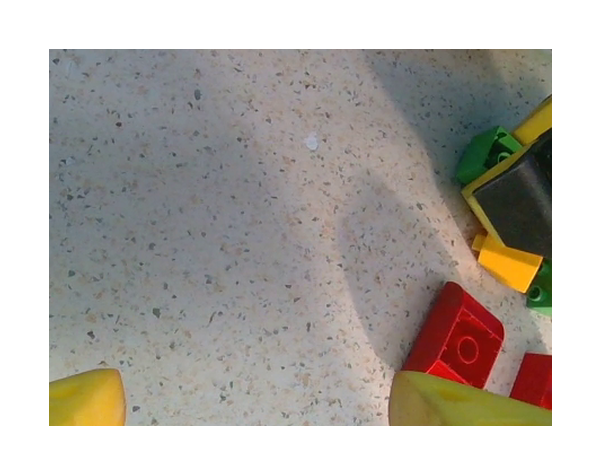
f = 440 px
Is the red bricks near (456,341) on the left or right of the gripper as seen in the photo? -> right
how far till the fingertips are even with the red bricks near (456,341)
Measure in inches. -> 4.0
